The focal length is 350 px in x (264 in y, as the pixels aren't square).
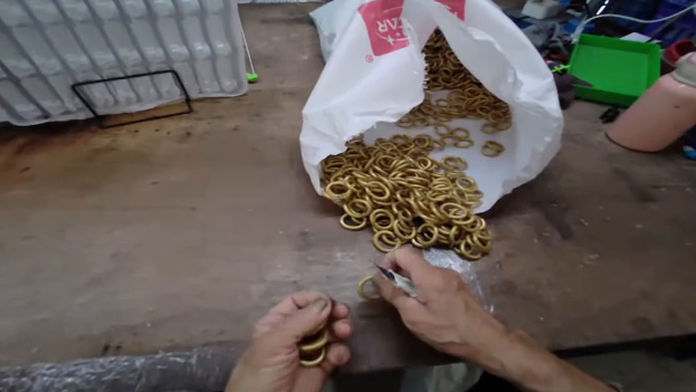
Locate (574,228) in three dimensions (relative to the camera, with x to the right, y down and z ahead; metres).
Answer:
(0.269, 0.047, 0.441)

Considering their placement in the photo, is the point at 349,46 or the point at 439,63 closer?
the point at 349,46

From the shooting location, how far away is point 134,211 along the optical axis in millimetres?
426

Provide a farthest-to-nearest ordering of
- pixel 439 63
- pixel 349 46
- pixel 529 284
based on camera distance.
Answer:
pixel 439 63 > pixel 349 46 > pixel 529 284

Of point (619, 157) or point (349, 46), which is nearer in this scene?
point (349, 46)

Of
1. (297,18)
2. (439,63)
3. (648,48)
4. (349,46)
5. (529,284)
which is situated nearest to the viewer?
(529,284)

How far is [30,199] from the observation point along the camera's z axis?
43.1 centimetres

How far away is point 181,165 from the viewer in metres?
0.482

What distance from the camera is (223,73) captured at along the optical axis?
55.9 cm

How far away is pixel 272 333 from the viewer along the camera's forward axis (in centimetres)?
28.1

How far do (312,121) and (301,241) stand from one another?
0.642 feet

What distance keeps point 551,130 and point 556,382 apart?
27.8cm

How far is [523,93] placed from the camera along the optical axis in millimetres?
369

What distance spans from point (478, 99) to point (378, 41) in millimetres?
230

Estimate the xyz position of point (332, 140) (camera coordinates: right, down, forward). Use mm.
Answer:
(-18, -89, 402)

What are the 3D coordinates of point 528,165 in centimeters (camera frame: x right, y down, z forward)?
(19.6, -4.7, 38.7)

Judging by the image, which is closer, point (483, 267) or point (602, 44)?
point (483, 267)

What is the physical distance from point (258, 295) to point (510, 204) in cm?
33.5

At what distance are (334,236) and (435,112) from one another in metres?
0.348

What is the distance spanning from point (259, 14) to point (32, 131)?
70.6cm

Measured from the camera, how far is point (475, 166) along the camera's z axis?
50.4cm

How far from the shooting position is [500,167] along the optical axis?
19.89 inches

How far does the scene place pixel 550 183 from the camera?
1.604 feet
